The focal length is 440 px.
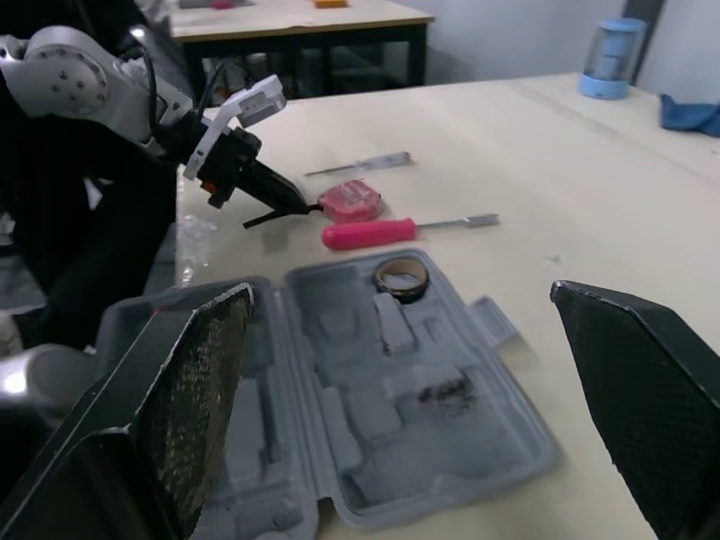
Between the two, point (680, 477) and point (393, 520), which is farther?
point (393, 520)

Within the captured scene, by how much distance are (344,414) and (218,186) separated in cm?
23.9

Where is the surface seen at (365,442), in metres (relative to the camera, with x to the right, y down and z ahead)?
(0.002, 0.092, 0.237)

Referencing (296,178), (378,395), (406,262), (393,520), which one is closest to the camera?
(393,520)

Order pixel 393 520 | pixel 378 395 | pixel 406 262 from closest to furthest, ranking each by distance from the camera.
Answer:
pixel 393 520, pixel 378 395, pixel 406 262

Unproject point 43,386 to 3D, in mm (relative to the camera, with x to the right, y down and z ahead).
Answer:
(-268, 99, 373)

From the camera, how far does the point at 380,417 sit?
253 millimetres

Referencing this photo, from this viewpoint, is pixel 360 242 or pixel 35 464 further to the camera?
pixel 360 242

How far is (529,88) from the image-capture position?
31.07 inches

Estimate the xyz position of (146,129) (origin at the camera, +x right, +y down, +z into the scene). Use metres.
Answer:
(-0.181, -0.119, 0.375)

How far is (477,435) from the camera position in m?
0.24

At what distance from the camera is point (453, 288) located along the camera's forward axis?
1.146ft

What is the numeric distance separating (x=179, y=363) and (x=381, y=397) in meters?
0.21

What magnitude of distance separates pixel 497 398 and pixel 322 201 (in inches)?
10.35

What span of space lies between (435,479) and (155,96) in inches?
13.84

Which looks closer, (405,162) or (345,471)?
(345,471)

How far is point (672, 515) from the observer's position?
64 millimetres

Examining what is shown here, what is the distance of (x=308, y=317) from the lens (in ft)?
1.02

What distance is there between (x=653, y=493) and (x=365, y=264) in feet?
0.99

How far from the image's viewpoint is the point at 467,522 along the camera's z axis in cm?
21.0

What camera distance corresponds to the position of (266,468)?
0.754 ft

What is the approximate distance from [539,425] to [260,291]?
206 millimetres

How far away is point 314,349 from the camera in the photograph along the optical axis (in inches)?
11.40
